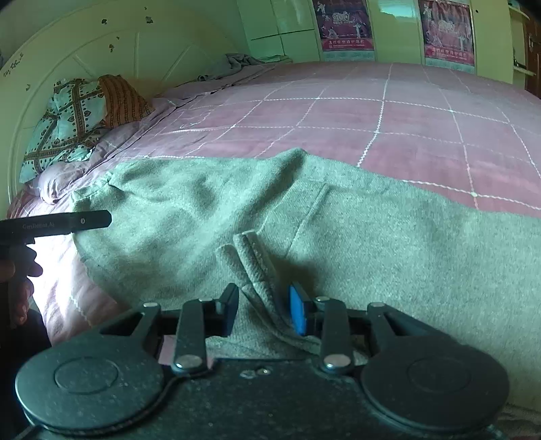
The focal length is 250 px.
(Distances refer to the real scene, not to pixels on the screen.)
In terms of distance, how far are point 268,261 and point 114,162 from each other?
0.55m

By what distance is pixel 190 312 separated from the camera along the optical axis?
0.270 feet

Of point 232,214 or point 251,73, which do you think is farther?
point 251,73

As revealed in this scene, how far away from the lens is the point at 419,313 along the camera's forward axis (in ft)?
0.40

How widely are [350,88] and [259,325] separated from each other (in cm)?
58.0

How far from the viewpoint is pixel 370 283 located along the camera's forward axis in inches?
5.33

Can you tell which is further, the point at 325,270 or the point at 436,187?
the point at 436,187

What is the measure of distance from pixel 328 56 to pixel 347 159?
5.215ft

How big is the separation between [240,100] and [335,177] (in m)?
0.50

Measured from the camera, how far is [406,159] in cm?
26.7

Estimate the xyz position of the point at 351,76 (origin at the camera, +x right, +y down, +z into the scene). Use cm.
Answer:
(25.6, -46.5, 62.4)

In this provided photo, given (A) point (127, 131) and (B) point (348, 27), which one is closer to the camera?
(A) point (127, 131)

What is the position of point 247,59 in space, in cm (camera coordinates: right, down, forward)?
(-10.0, -90.1, 109.9)

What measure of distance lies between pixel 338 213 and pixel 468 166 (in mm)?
223

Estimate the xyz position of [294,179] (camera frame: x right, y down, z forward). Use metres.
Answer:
(0.028, -0.051, 0.247)

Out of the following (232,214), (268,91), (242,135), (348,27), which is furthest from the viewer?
(348,27)

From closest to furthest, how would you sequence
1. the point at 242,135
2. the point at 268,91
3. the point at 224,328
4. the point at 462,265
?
the point at 224,328, the point at 462,265, the point at 242,135, the point at 268,91

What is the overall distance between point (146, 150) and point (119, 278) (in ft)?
1.39

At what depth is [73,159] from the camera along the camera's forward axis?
55.0 cm

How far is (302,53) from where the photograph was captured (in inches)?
56.96

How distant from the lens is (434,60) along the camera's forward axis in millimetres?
1041

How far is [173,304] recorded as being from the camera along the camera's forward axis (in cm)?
15.5

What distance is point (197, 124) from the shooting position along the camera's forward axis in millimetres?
543
